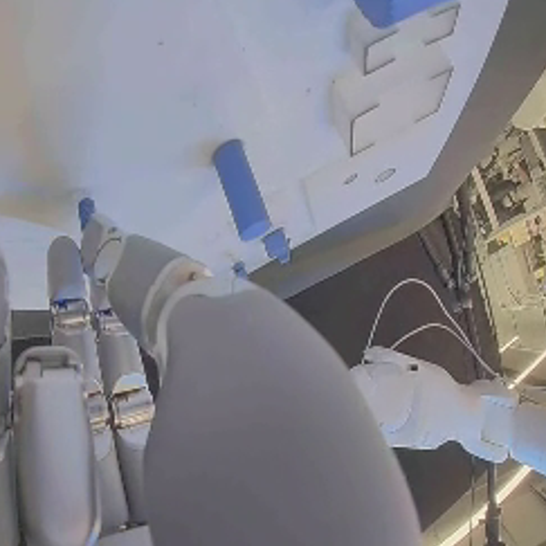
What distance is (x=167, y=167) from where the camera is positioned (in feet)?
0.502

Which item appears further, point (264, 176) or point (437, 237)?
point (437, 237)

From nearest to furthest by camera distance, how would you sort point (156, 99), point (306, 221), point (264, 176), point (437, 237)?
point (156, 99) < point (264, 176) < point (306, 221) < point (437, 237)

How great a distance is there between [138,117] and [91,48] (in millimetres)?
38

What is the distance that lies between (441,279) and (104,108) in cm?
85.0

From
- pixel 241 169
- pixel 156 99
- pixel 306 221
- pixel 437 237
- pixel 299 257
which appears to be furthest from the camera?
pixel 437 237

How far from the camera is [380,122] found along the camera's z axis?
0.175m

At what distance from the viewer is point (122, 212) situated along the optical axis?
0.532ft

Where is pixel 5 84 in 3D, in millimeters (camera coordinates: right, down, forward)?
(-78, -54, 65)

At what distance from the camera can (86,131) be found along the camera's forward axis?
10.3 centimetres

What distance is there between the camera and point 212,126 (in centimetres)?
14.6

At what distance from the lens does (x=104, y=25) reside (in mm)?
76

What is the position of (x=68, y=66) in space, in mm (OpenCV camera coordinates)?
(-61, -59, 78)

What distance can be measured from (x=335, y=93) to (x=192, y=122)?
8.0 cm

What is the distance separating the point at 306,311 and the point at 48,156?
75.4 centimetres

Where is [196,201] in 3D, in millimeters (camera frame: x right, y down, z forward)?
(-49, -39, 197)

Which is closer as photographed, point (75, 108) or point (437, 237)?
point (75, 108)

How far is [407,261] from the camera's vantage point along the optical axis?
0.788 m

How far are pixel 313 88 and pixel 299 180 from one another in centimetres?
8.6

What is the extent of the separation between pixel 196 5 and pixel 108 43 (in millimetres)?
31

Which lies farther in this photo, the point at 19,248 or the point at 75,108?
the point at 19,248

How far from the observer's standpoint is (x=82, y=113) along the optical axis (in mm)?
96

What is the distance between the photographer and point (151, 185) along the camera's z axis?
0.158 metres
